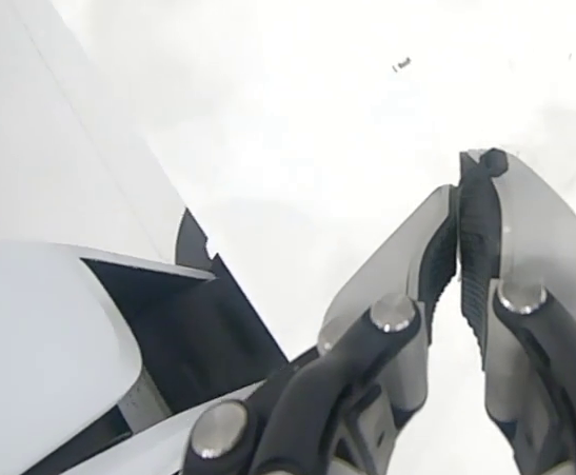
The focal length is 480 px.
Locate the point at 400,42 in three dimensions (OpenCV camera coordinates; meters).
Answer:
(0.057, -0.103, 0.234)

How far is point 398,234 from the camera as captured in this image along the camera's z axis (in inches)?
4.05

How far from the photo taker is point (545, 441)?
0.233 ft

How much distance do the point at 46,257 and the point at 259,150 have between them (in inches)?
8.06

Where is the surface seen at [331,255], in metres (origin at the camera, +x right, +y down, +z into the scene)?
(0.029, 0.010, 0.304)

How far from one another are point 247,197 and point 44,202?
2058 millimetres

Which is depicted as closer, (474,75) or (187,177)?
(474,75)

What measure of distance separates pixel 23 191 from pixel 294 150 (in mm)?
2220

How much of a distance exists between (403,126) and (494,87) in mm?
56

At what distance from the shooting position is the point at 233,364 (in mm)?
710

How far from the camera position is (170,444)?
473mm

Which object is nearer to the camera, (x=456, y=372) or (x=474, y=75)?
(x=474, y=75)

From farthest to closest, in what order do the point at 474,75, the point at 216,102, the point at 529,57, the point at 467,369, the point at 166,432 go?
the point at 166,432
the point at 216,102
the point at 467,369
the point at 474,75
the point at 529,57

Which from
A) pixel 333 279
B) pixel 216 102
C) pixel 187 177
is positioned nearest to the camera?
pixel 333 279

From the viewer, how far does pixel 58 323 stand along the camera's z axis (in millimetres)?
413

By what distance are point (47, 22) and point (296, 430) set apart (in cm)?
218.2

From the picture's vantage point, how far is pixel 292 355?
0.349 m

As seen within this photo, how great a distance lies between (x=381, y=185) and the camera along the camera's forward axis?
0.866 feet

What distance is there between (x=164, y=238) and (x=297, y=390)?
174.2cm

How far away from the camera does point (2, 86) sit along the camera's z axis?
224.2 cm

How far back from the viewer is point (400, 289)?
0.091m

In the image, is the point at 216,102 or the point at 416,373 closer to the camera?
the point at 416,373

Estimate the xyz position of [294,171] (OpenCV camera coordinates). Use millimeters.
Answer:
(6, -42, 309)
